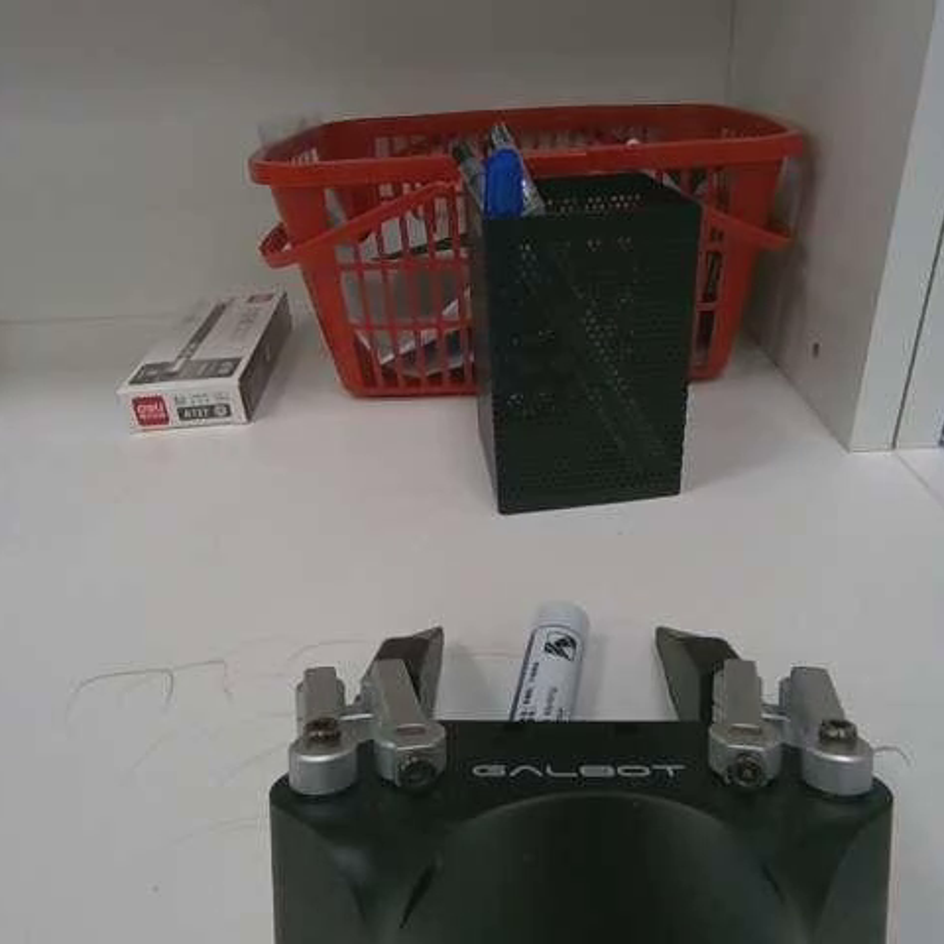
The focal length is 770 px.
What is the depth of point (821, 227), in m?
0.34
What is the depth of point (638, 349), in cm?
26.7
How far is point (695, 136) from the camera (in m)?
0.46
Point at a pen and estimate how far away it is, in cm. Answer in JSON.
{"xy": [545, 659], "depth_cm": 21.3}
